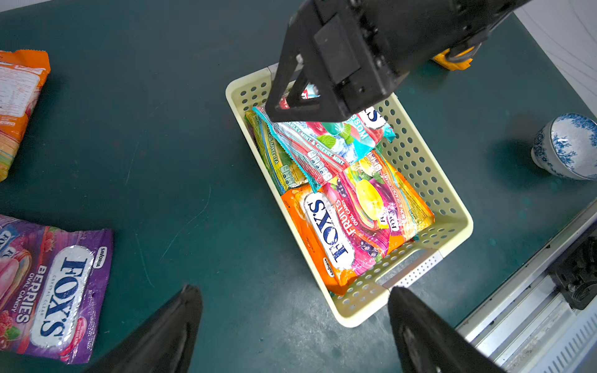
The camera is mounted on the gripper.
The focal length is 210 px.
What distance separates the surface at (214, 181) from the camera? 30.5 centimeters
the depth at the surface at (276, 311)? 28.0 centimeters
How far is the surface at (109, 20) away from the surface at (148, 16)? 5.8 centimeters
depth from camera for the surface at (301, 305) 28.7 centimeters
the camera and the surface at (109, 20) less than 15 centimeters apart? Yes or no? No
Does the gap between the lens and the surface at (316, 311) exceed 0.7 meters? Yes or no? No
